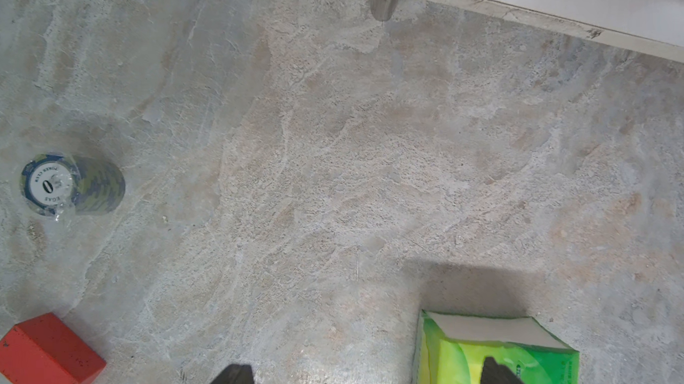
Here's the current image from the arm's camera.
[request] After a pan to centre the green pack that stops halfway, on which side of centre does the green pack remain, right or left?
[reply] right
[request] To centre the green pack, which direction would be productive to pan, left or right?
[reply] right
